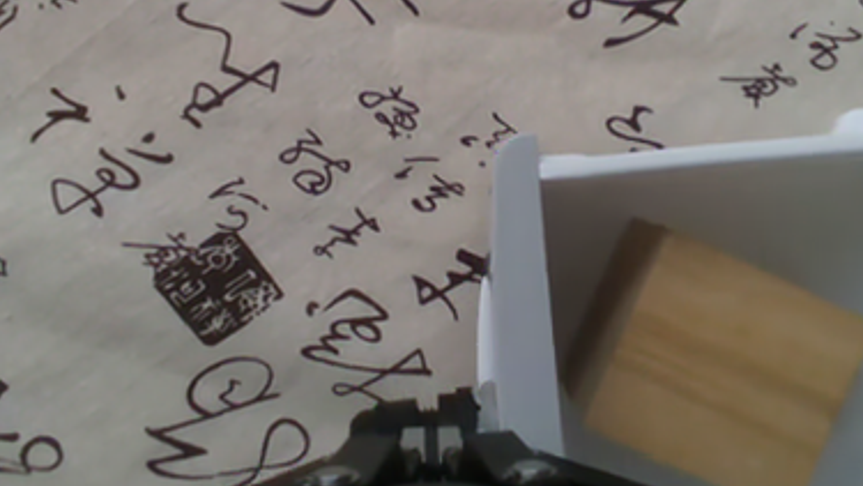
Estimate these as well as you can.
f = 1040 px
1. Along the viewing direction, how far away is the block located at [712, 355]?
27 centimetres
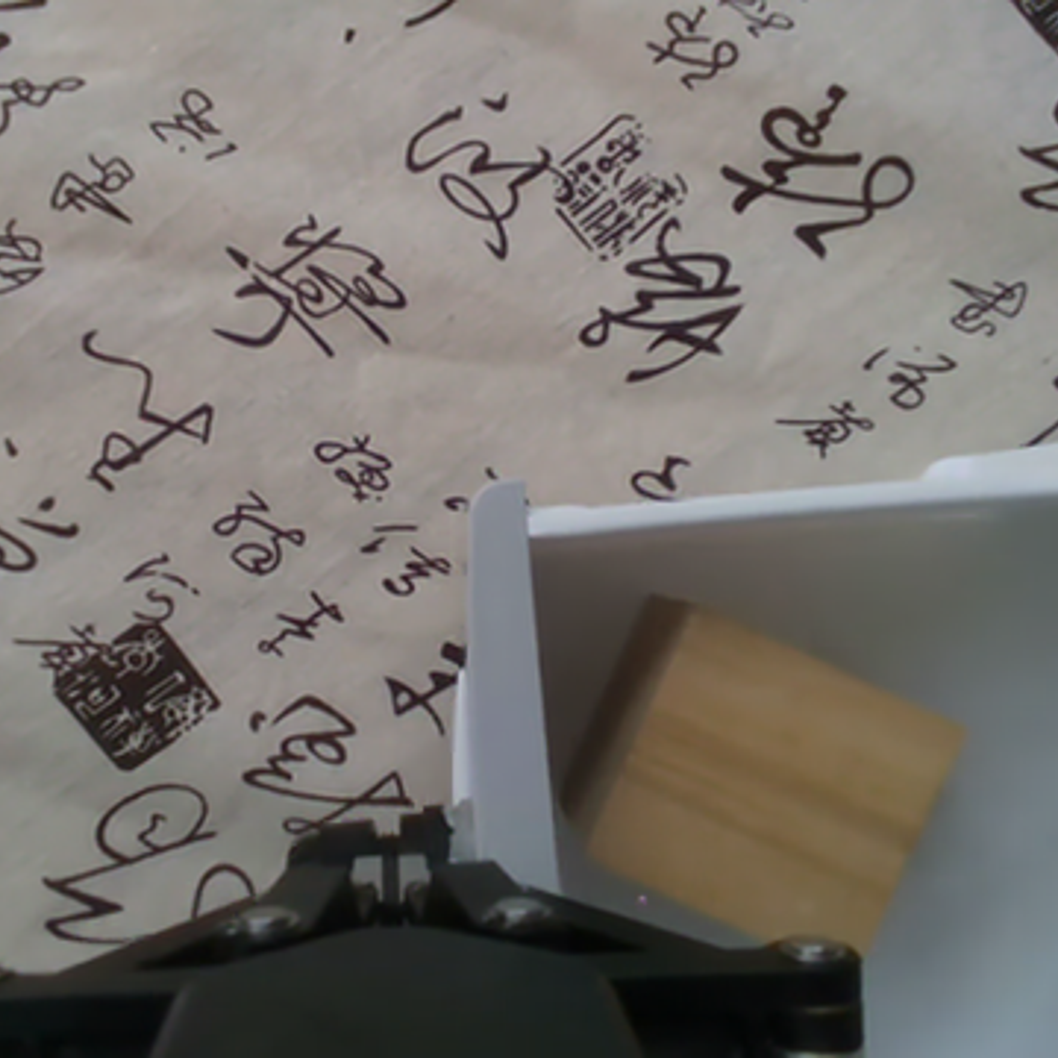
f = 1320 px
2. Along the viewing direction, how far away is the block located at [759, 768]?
27 centimetres
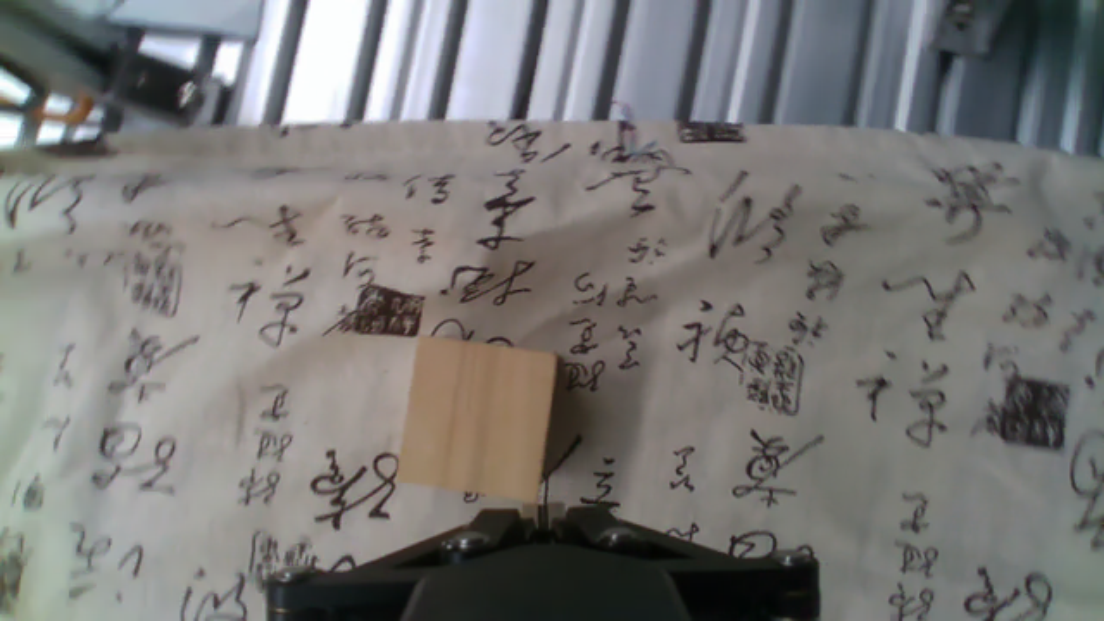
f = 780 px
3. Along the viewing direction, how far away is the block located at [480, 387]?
31 centimetres
